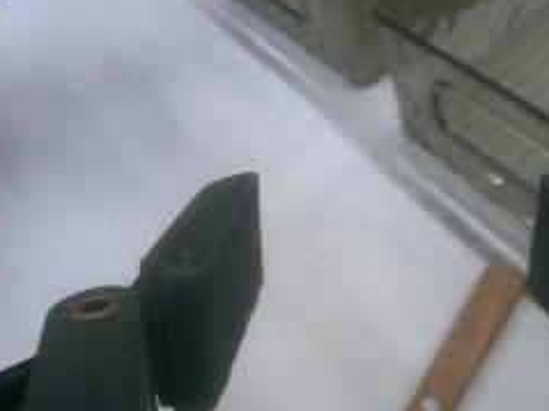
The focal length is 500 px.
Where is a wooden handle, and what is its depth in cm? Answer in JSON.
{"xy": [499, 290], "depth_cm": 19.5}
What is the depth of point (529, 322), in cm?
19.6
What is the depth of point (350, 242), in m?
0.230
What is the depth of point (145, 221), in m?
0.259
